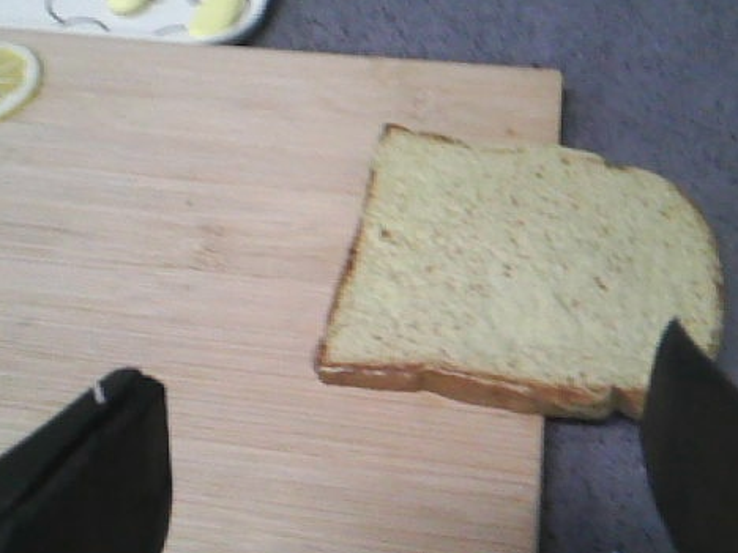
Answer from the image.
**Can I get the width of the bread? Tell me briefly.**
Probably around 13.9 centimeters.

